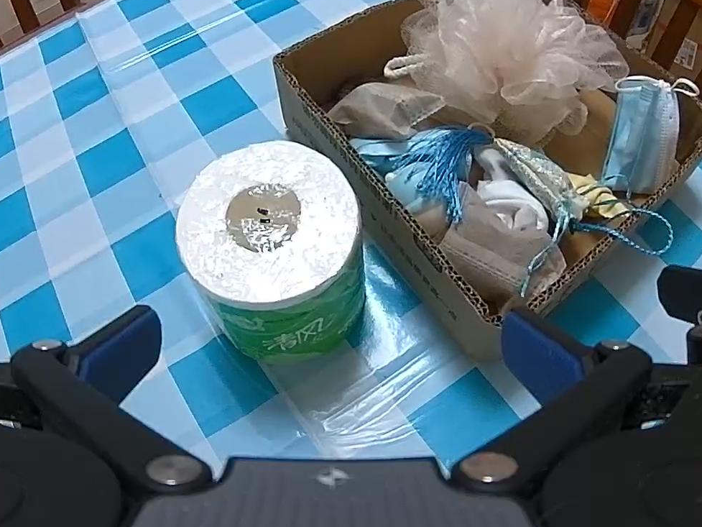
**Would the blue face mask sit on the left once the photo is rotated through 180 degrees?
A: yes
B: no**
A

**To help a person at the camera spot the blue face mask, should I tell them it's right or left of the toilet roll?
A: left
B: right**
B

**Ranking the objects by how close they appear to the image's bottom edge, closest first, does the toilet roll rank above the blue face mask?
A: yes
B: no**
A

